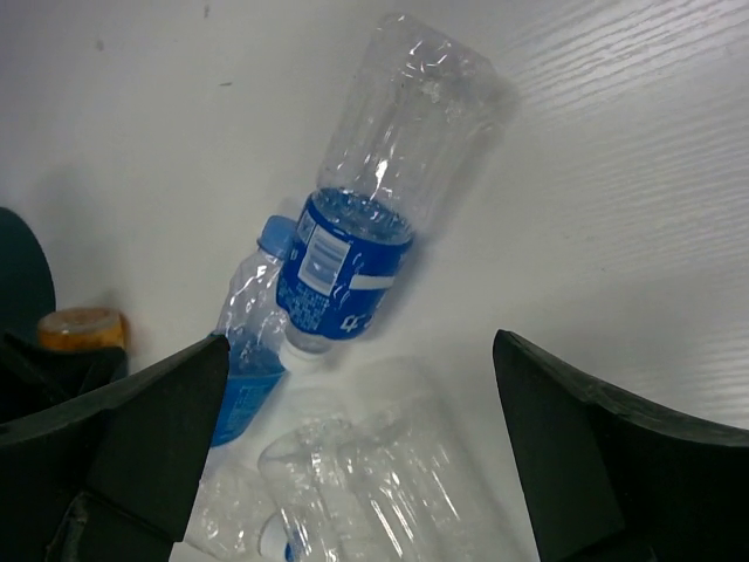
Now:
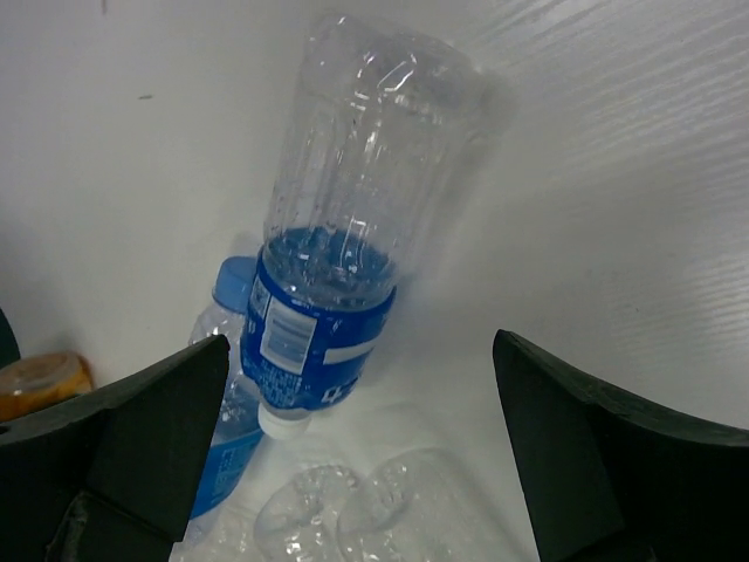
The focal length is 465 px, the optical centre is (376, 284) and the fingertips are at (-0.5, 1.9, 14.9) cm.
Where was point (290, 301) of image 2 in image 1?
[332, 229]
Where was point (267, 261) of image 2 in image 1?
[316, 199]
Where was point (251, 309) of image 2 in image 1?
[295, 240]
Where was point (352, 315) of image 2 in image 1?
[379, 247]
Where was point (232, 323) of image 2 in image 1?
[271, 267]
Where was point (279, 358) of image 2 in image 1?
[313, 280]
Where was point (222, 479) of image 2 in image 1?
[235, 417]
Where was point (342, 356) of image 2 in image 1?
[364, 284]
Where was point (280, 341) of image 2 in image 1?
[317, 264]
